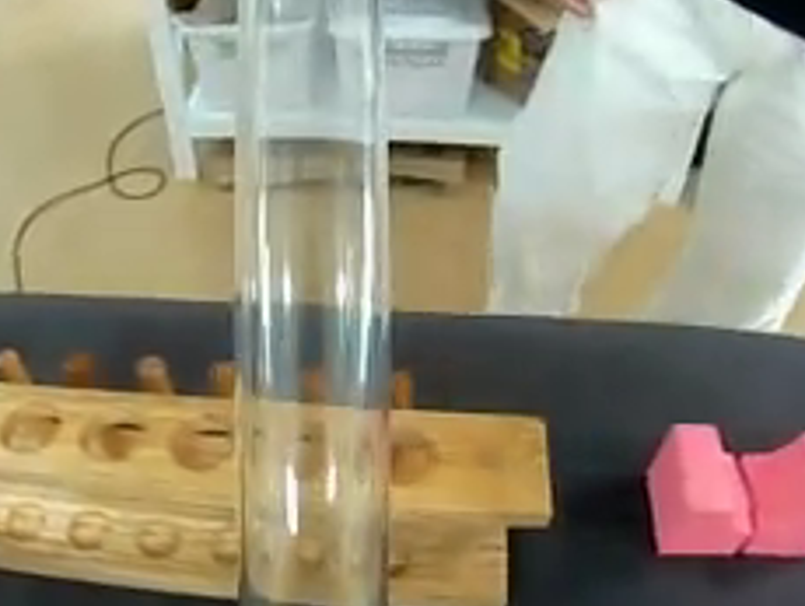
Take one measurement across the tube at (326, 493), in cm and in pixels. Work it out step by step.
Actual size ≈ 2.1 cm
Endpoints: (243, 493), (386, 493)
Apparent size = 386 - 243 = 143 px
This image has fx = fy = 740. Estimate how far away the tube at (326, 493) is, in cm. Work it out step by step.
Depth = focal length × actual size / apparent size = 740 × 2.1 / 143 = 10.9 cm
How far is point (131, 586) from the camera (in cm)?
28.5
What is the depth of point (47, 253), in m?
1.56
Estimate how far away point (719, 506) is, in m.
0.26
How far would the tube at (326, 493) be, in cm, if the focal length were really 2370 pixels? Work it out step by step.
Depth = focal length × actual size / apparent size = 2370 × 2.1 / 143 = 34.8 cm
